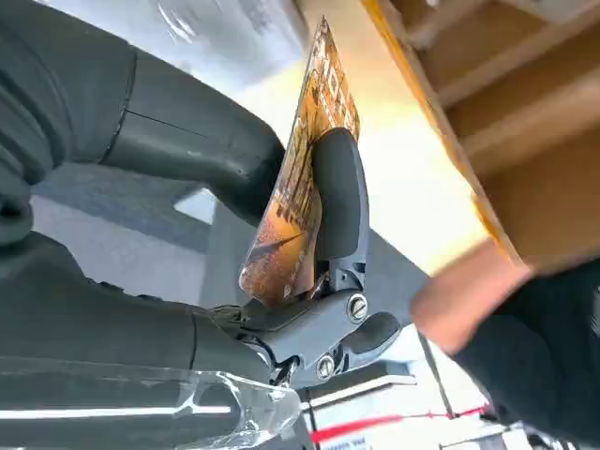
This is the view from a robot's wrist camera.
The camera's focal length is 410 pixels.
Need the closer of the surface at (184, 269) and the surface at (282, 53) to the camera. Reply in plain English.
The surface at (282, 53) is in front.
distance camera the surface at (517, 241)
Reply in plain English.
The camera is 20.9cm from the surface at (517, 241).
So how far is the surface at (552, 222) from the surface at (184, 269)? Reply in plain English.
Looks like 195.7cm.
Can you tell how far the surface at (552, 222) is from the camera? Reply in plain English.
20.2cm or so.
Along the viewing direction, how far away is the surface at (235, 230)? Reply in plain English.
About 134.7cm.
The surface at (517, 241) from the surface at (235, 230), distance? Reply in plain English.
About 118.4cm.
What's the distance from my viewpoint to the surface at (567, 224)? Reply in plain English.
I'd estimate 19.8cm.
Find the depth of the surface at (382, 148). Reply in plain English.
I'd say 31.5cm.
